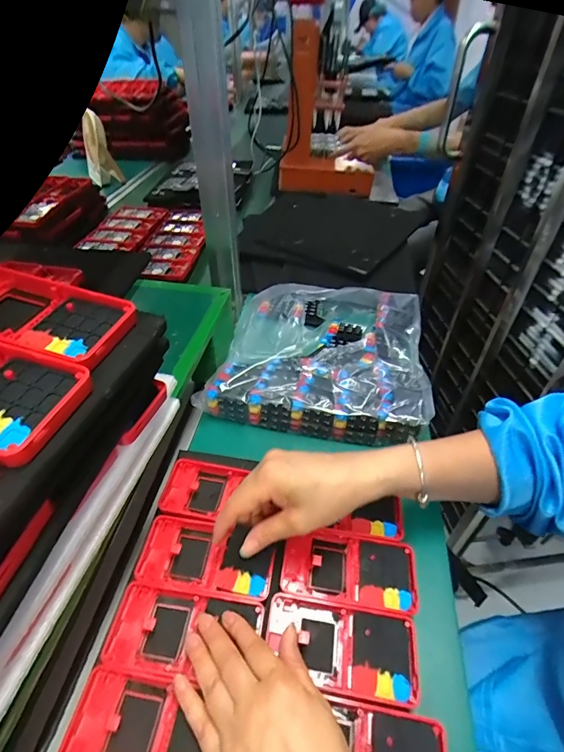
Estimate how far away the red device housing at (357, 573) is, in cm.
36.5
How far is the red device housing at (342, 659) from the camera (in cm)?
32.6
